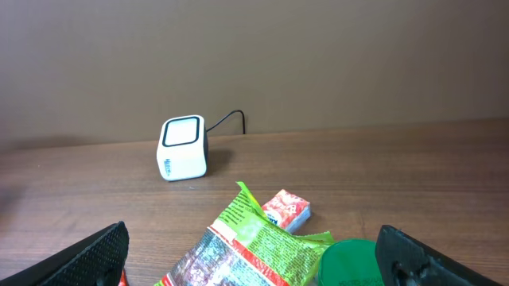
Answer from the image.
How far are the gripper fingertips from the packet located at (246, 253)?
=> 17.8 centimetres.
